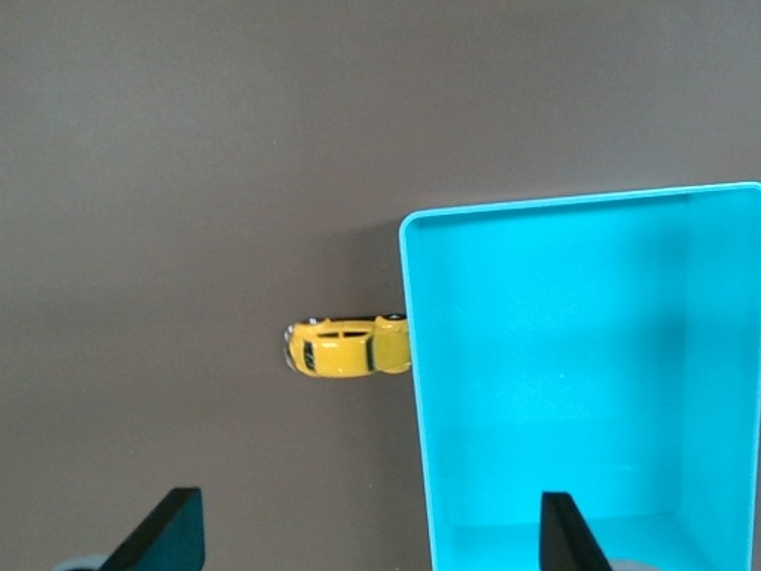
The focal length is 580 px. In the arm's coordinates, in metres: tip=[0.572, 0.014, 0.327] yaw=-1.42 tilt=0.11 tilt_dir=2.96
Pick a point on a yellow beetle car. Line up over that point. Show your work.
Yellow beetle car: at (349, 348)
Going straight down, the gripper lands at: (404, 330)
Offset right in the image ~ -0.050 m
Offset up in the image ~ -0.049 m
Image right, in the arm's axes = (cos(yaw), sin(yaw)) = (cos(-1.42), sin(-1.42)) = (0.150, -0.989)
Image up, in the arm's axes = (-sin(yaw), cos(yaw)) = (0.989, 0.150)
Move = offset right * image right + offset up * image up = -0.050 * (0.150, -0.989) + (-0.049) * (0.989, 0.150) = (-0.056, 0.042) m
Target = tip + move = (0.572, 0.014) + (-0.056, 0.042) = (0.516, 0.056) m
Length of the move = sqrt((-0.056)**2 + 0.042**2) = 0.070 m
Lined up before the move (within 0.02 m)? 0.070 >= 0.02, so no
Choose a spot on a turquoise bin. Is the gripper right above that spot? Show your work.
Turquoise bin: at (590, 367)
Going straight down, the gripper lands at: (404, 330)
Offset right in the image ~ 0.154 m
Offset up in the image ~ -0.077 m
Image right, in the arm's axes = (cos(yaw), sin(yaw)) = (cos(-1.42), sin(-1.42)) = (0.150, -0.989)
Image up, in the arm's axes = (-sin(yaw), cos(yaw)) = (0.989, 0.150)
Move = offset right * image right + offset up * image up = 0.154 * (0.150, -0.989) + (-0.077) * (0.989, 0.150) = (-0.053, -0.164) m
Target = tip + move = (0.572, 0.014) + (-0.053, -0.164) = (0.519, -0.150) m
Length of the move = sqrt((-0.053)**2 + (-0.164)**2) = 0.172 m
Lined up (within 0.02 m)? 0.172 >= 0.02, so no
